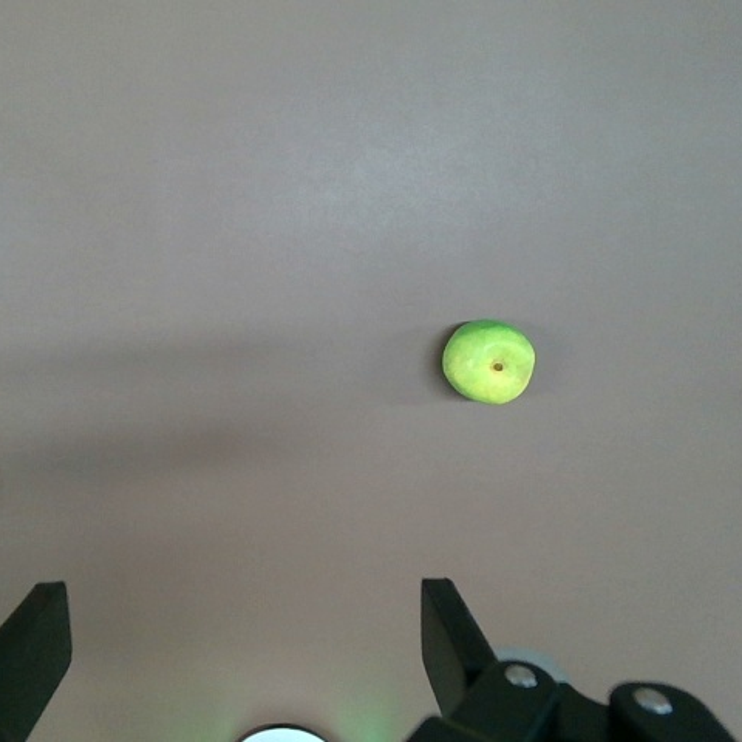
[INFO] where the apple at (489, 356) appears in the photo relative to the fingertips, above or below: Above.
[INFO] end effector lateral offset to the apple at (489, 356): Right 20.1 cm.
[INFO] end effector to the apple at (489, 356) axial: 38.6 cm.
